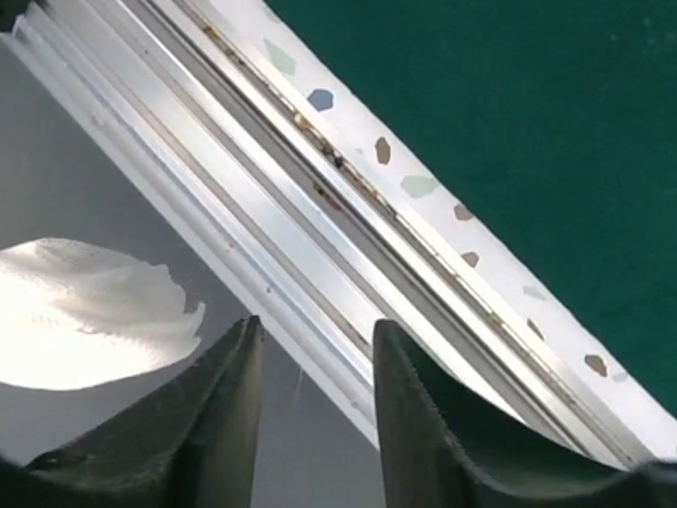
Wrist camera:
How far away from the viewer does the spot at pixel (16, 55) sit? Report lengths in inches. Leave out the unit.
17.4

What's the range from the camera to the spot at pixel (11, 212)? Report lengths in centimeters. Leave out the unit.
49.5

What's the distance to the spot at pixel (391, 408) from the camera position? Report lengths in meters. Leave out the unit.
0.120

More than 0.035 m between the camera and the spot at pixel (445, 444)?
yes

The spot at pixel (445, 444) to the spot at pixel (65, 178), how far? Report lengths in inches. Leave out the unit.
17.0

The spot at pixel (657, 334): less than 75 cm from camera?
yes

